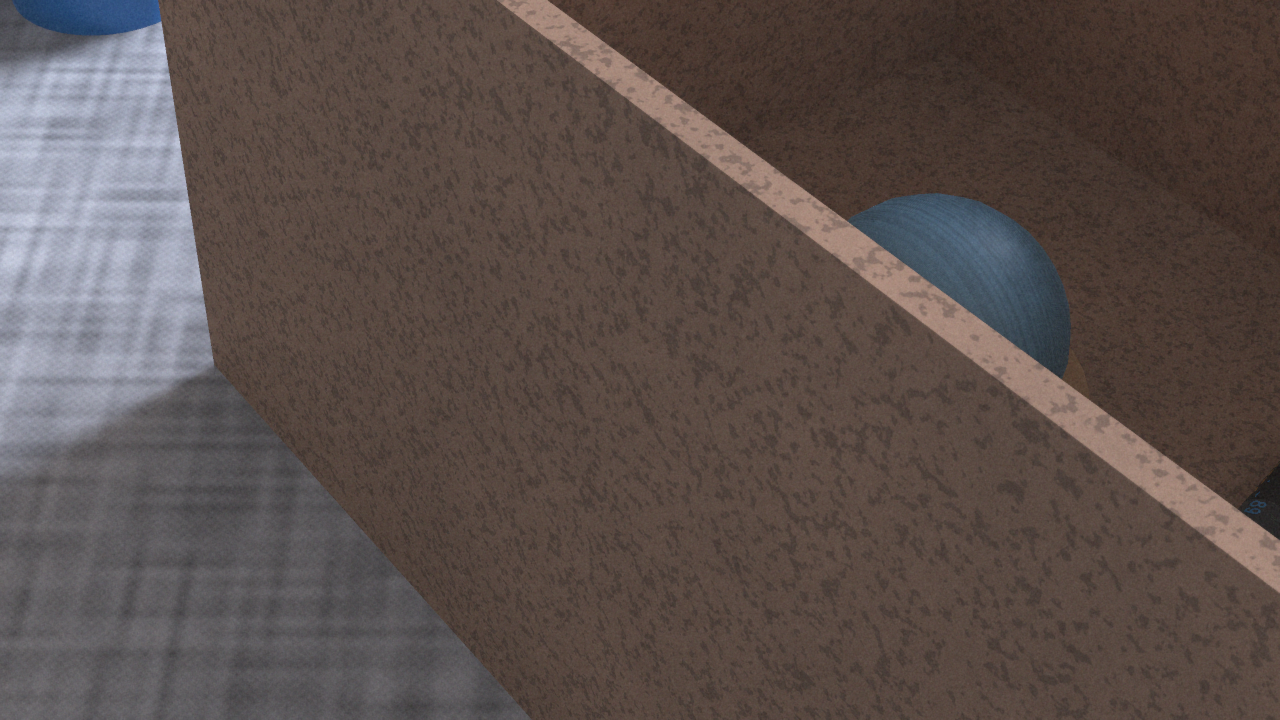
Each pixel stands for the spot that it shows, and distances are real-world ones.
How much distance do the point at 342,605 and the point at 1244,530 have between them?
251 mm

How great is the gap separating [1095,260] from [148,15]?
0.30 meters

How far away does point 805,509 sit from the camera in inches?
11.06

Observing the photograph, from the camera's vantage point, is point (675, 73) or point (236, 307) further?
point (675, 73)

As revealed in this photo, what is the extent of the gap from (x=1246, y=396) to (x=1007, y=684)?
0.25 meters

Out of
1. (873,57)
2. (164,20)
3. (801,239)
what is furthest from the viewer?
(873,57)

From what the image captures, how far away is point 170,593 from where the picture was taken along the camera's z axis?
0.43 meters

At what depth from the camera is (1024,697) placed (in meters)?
0.26

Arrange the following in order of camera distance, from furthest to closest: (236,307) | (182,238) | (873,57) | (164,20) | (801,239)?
(873,57), (182,238), (236,307), (164,20), (801,239)

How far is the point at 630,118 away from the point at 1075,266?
270 millimetres

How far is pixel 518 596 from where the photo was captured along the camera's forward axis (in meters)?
0.38

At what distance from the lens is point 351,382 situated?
16.13 inches

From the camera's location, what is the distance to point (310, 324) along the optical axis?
416mm

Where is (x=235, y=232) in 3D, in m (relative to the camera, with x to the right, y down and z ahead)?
(-0.091, -0.029, 0.431)

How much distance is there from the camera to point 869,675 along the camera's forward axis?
0.28 m

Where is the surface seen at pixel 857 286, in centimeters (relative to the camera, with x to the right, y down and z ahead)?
(2.8, -1.0, 24.9)

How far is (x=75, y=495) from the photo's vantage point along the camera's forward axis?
17.60 inches

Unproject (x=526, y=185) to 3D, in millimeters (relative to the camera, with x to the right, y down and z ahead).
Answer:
(-18, -28, 311)

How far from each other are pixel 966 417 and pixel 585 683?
15.2cm

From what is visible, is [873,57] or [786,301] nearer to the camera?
[786,301]

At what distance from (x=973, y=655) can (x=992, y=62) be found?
0.35 m

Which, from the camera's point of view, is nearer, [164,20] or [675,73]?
[164,20]

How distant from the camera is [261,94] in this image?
0.39 m
